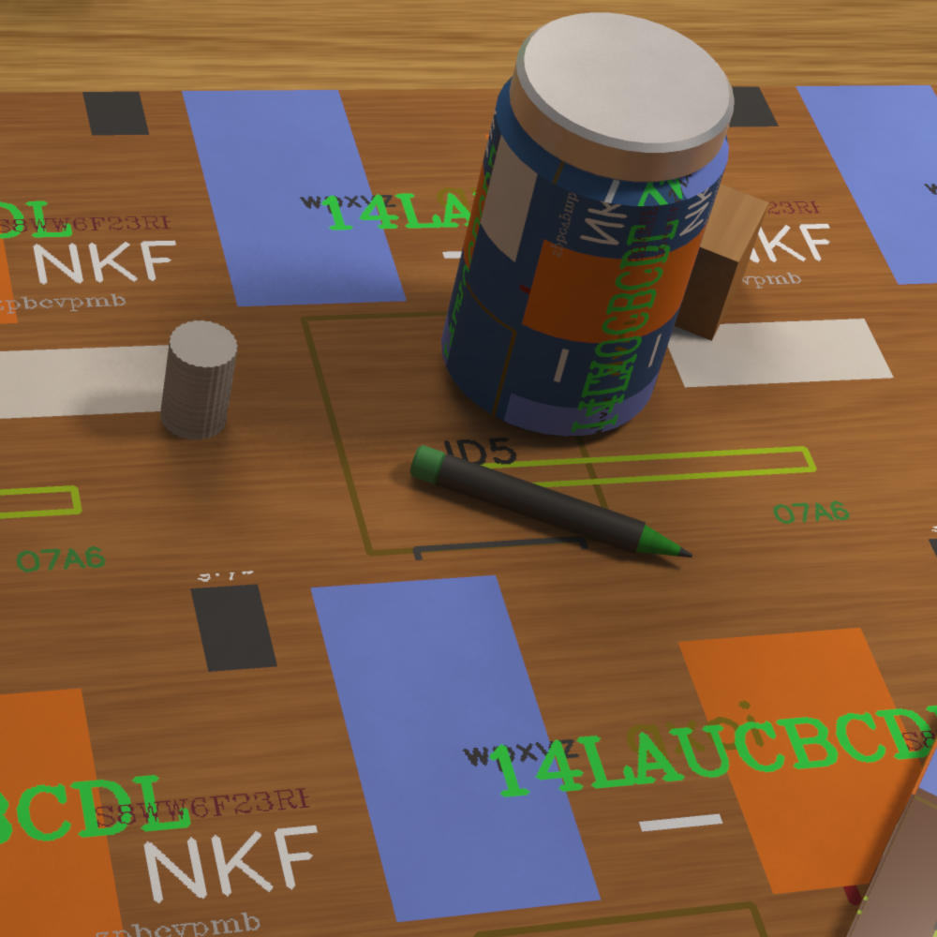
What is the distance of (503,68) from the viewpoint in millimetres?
2076

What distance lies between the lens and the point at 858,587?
2.583 feet

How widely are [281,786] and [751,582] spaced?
175 mm

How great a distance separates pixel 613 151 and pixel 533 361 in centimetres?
8.6

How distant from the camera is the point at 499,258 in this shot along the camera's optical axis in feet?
2.512

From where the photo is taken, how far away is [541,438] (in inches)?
31.84

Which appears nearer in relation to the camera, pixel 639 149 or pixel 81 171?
pixel 639 149

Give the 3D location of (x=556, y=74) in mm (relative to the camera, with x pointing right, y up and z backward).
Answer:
(26, 118, -738)

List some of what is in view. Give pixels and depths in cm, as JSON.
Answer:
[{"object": "pen", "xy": [540, 503], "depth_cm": 77.5}, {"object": "jar", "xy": [587, 222], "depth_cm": 73.9}]

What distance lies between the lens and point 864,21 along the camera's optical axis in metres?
2.224

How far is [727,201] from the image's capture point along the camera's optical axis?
33.59 inches

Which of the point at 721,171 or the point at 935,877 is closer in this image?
the point at 935,877

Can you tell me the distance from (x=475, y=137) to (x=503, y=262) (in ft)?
0.523

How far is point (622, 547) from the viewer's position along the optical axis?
77.6 cm

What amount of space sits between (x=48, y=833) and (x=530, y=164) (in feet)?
0.791

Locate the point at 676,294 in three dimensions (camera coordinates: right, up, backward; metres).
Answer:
(0.065, 0.055, -0.779)

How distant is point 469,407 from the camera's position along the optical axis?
81.3 cm

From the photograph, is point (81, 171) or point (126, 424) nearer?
point (126, 424)
